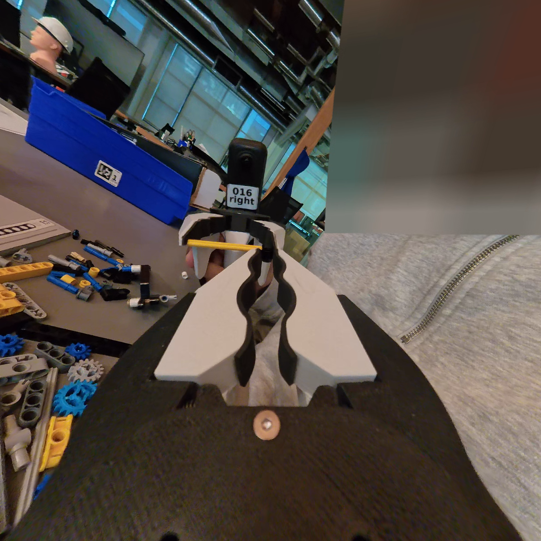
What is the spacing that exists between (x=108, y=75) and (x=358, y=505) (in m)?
2.71

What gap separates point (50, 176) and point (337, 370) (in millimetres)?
476

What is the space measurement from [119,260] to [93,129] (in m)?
0.29

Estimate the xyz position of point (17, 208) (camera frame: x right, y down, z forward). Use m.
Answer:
(-0.257, -0.063, 0.230)

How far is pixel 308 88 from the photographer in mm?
3572

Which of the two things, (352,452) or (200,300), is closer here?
(352,452)

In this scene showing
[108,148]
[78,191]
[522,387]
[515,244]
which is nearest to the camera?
[522,387]

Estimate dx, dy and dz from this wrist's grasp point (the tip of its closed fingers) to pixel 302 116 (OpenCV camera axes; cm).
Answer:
(57.6, -273.3, 389.7)

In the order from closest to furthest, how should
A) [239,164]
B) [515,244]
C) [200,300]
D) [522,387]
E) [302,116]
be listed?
[200,300]
[522,387]
[515,244]
[239,164]
[302,116]

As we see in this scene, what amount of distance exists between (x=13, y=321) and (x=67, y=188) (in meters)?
0.29

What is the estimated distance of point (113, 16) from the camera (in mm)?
4649

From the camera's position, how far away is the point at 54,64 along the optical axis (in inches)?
80.88

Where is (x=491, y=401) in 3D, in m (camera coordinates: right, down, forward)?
(0.126, 0.075, 0.130)

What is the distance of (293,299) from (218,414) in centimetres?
5.1

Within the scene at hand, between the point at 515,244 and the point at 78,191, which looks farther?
the point at 78,191

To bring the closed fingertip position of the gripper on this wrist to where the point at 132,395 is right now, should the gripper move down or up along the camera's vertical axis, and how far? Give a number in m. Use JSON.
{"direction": "down", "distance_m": 0.047}

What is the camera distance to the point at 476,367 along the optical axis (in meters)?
0.15

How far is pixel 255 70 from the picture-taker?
411.3cm

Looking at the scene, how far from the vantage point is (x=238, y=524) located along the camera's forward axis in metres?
0.04

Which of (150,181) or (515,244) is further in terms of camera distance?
(150,181)

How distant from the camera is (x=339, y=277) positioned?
285 millimetres

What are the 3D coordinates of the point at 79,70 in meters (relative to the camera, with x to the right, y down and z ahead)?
(-2.374, -2.487, 2.823)

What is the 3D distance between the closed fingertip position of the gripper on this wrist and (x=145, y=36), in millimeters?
7432

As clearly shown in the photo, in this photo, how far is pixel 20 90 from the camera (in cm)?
181.4

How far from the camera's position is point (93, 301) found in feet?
0.64

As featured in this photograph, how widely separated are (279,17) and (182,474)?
15.458ft

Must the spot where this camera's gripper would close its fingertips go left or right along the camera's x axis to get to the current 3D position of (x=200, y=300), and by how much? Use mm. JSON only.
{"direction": "left", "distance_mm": 28}
